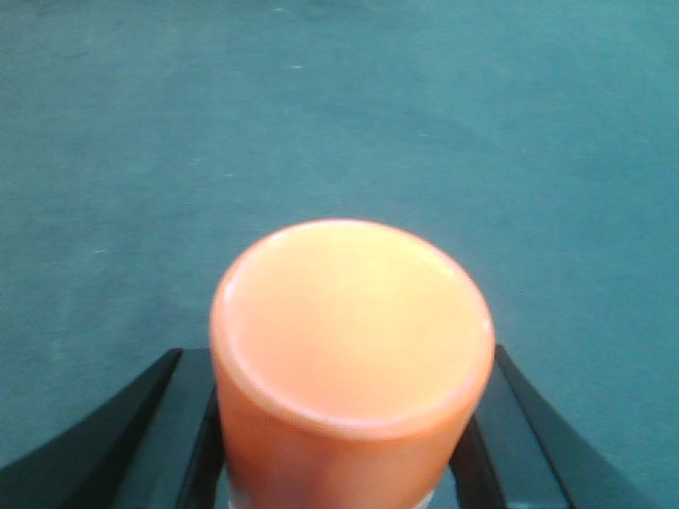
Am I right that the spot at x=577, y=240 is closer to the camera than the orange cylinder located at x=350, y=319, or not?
no
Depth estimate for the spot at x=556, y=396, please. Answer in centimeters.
39.5 cm
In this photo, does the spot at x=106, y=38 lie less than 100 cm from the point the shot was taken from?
yes
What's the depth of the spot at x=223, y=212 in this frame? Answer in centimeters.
47.9 cm
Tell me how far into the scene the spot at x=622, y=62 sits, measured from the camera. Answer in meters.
0.644 m
